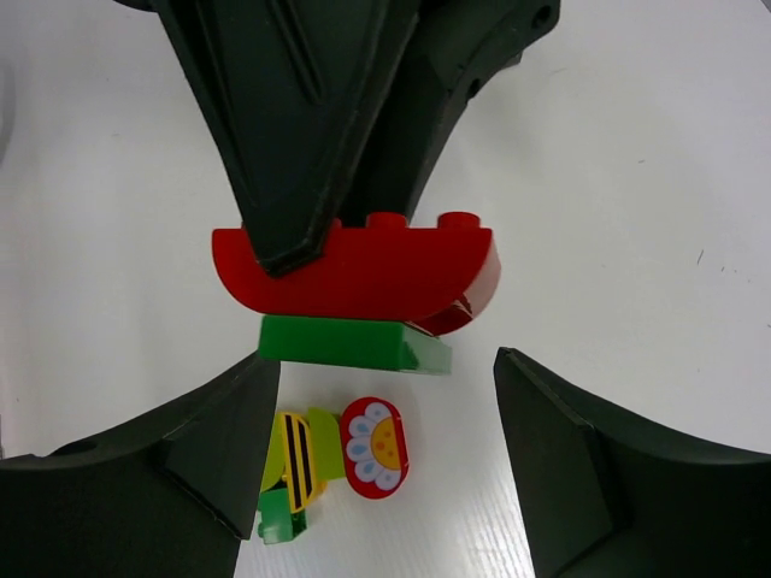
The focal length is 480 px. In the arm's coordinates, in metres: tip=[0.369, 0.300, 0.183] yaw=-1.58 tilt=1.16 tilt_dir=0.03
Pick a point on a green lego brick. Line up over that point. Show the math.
Green lego brick: at (389, 346)
Where the gripper would land: (385, 363)
Error right in the image ≈ 0.007 m
Error up in the image ≈ -0.006 m (measured in the arm's xy plane; from this camera angle, the point appears above the landing spot)
Image right, in the arm's axes = (cos(yaw), sin(yaw)) = (cos(-1.58), sin(-1.58)) = (-0.009, -1.000)
Image up, in the arm's axes = (-sin(yaw), cos(yaw)) = (1.000, -0.009)
Move = error right · image right + error up · image up = 0.007 · (-0.009, -1.000) + (-0.006) · (1.000, -0.009) = (-0.006, -0.007) m
Target = tip + move = (0.369, 0.300) + (-0.006, -0.007) = (0.363, 0.293) m
Length of the move = √((-0.006)² + (-0.007)²) = 0.009 m
Lined up already (within 0.02 m)? 0.009 < 0.02, so yes
